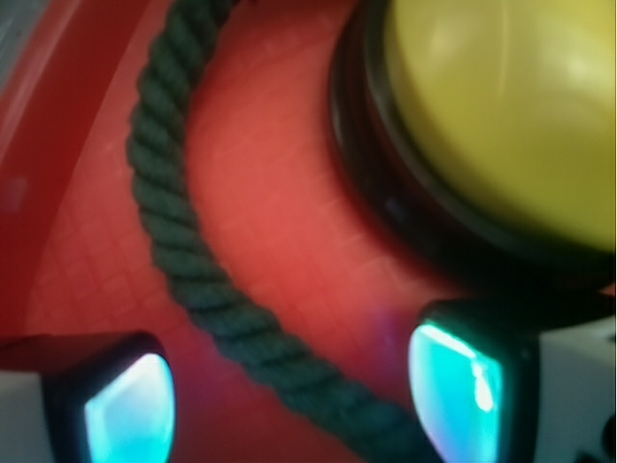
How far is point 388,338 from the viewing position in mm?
70

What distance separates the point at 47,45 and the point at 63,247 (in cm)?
4.9

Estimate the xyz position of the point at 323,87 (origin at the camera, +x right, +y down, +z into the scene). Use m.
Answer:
(0.008, -0.037, 0.079)

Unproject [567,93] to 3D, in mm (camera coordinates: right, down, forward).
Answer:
(37, -19, 39)

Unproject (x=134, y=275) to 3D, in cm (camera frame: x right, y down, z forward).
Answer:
(-3.8, 0.9, 7.6)

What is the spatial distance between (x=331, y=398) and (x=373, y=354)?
0.01 metres

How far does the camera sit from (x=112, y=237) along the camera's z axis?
78 millimetres

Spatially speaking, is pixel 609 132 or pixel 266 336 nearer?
pixel 609 132

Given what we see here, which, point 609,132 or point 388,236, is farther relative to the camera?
point 388,236

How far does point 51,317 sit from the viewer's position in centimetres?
7.6

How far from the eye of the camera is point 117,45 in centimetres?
8.2

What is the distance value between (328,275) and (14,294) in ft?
0.25

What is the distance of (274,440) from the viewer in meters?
0.07

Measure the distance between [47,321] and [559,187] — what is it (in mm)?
108

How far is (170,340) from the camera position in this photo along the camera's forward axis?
7.4 cm

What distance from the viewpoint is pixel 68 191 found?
0.262 feet

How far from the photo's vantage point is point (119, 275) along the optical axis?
7.6 cm

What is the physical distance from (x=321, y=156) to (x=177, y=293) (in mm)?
45

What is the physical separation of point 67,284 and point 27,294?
0.038 ft

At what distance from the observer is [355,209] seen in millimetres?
74
